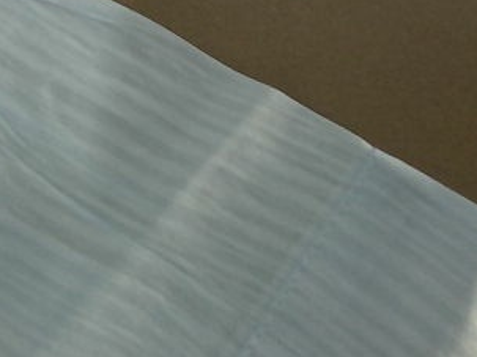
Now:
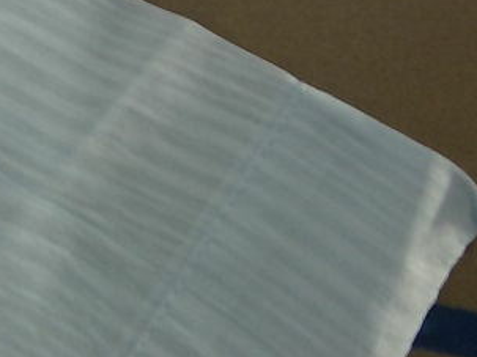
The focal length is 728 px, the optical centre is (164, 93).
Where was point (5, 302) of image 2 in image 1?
[103, 340]
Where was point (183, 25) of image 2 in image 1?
[269, 94]
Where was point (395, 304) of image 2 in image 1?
[459, 354]
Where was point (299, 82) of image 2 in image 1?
[374, 148]
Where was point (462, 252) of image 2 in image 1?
out of view
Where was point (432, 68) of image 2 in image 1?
out of view
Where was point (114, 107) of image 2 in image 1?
[205, 166]
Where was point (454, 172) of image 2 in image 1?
out of view
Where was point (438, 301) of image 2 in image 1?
out of view
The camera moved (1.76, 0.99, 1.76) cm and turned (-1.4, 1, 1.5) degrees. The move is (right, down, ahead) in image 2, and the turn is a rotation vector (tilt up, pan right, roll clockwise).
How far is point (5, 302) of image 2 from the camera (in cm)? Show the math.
In image 1: (103, 340)
Lens distortion: small
With the camera's turn undone = (103, 340) rotated by (1.4, -1, -1.5) degrees = (97, 322)
Parallax in x = 97 - 5 = 92 px
Pixels from centre = 97 - 164 = -67 px
Depth = (focal length * move right - pixels from centre * move ahead) / parallax = (728 * 1.76 - (-67) * 1.76) / 92 = (1281.28 - (-117.92)) / 92 = 1399.2 / 92 = 15.2 cm
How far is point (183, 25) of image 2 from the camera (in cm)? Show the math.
In image 1: (269, 94)
Lens distortion: small
With the camera's turn undone = (269, 94) rotated by (1.4, -1, -1.5) degrees = (256, 74)
Parallax in x = 256 - 183 = 73 px
Pixels from centre = 256 - 164 = 92 px
Depth = (focal length * move right - pixels from centre * move ahead) / parallax = (728 * 1.76 - 92 * 1.76) / 73 = (1281.28 - 161.92) / 73 = 1119.36 / 73 = 15.3 cm
